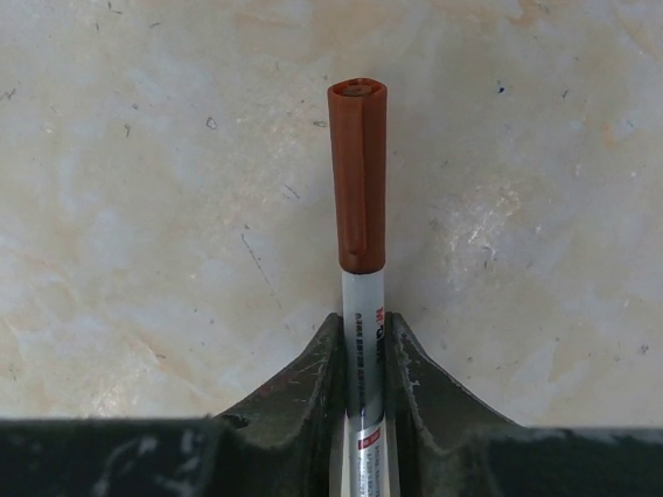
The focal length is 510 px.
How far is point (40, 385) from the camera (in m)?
0.159
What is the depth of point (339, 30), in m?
0.127
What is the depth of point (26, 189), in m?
0.139
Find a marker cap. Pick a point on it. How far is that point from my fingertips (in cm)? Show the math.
Where the fingertips would meet: pixel (368, 324), depth: about 14.9 cm
Marker cap: pixel (355, 96), depth: about 10.1 cm
Ahead = object depth - fingertip depth = 10.1 - 14.9 = -4.8 cm
Right of the fingertips: about -0.1 cm
Down from the fingertips: about -5.2 cm
Straight-line distance = sqrt(ahead^2 + right^2 + down^2) = sqrt((-4.8)^2 + (-0.1)^2 + (-5.2)^2) = 7.1 cm
